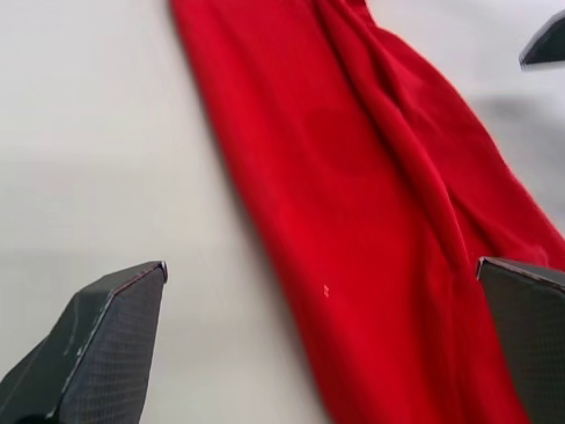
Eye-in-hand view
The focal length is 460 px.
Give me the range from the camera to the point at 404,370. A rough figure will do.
14 cm

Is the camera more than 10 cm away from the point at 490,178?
Yes

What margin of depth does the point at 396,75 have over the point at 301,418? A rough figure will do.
10 cm

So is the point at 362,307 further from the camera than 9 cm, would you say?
Yes

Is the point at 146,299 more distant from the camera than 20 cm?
No

